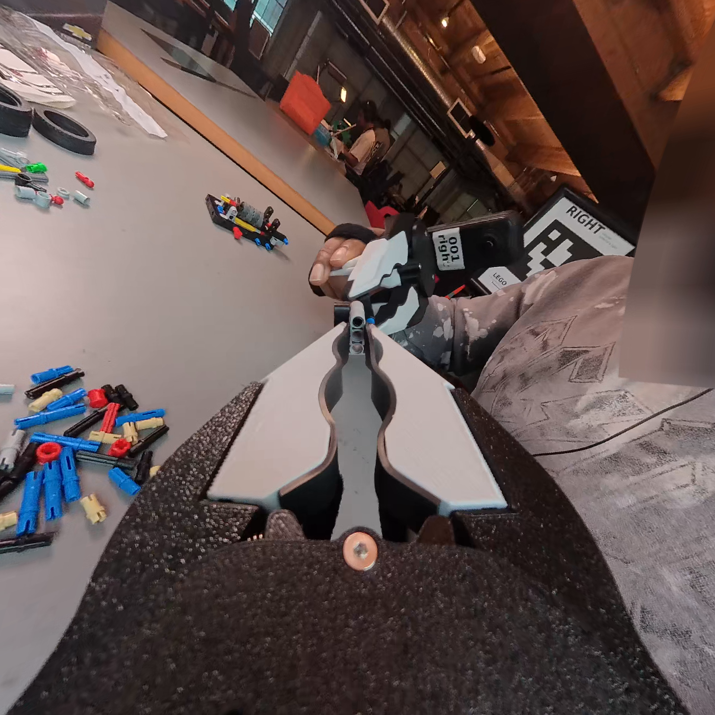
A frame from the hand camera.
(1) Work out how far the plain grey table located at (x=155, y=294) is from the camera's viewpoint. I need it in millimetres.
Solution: 236 millimetres
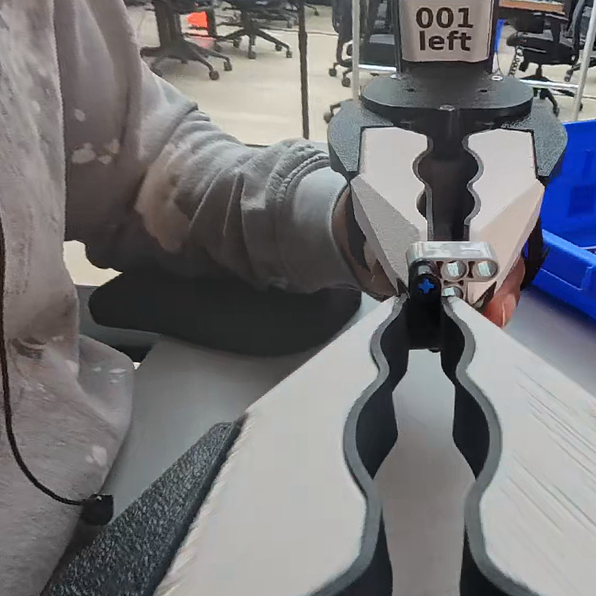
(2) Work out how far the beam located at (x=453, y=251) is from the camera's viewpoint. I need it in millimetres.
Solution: 148 millimetres
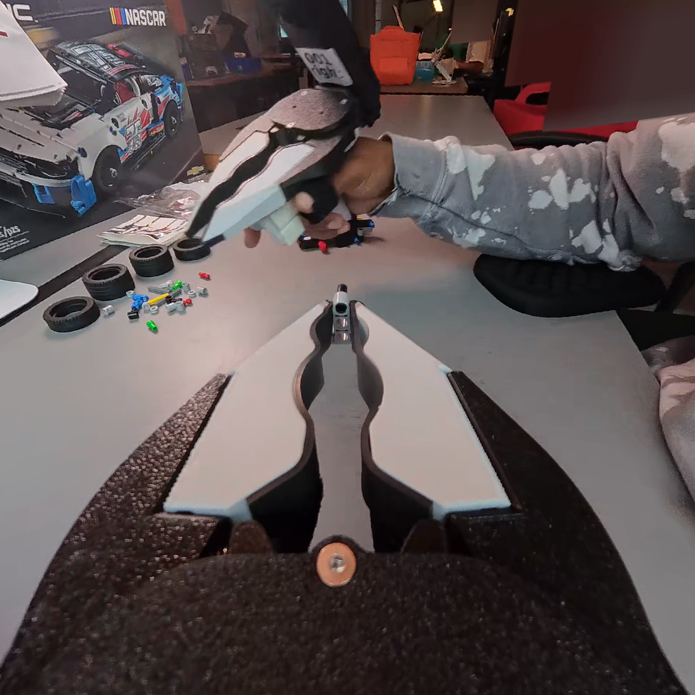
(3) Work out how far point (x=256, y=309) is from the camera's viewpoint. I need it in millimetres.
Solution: 352 millimetres
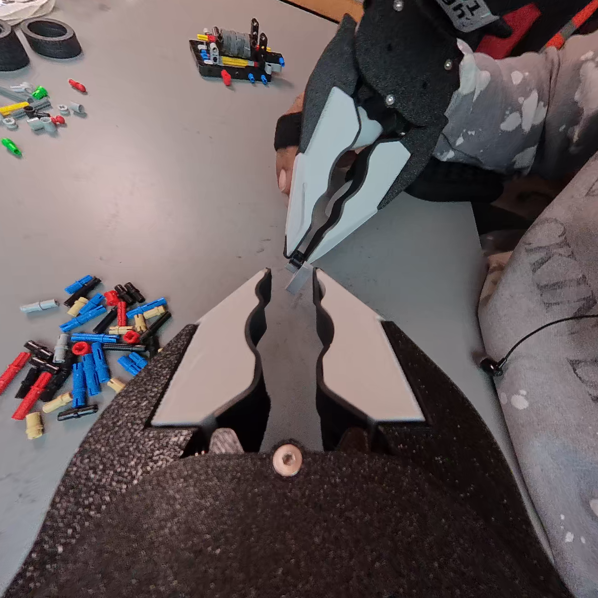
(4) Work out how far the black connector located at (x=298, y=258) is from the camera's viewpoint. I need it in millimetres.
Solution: 175 millimetres
